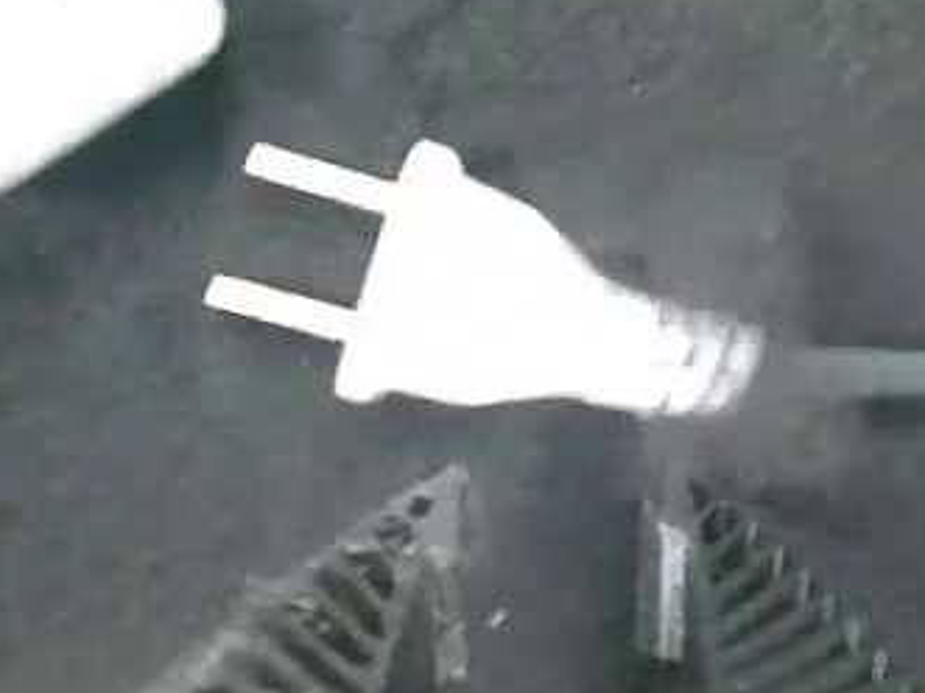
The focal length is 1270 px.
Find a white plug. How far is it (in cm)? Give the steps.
Position in the image: (482, 308)
Edge pixels: (424, 397), (532, 211)
Size in pixels = √((532 − 424)² + (397 − 211)²) = 215 px
True size ≈ 2.2 cm
Depth = focal length × true size ÷ size in pixels = 1270 × 2.2 ÷ 215 = 13.0 cm
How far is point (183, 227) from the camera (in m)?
0.126
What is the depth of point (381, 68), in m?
0.125
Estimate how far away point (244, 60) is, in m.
0.123
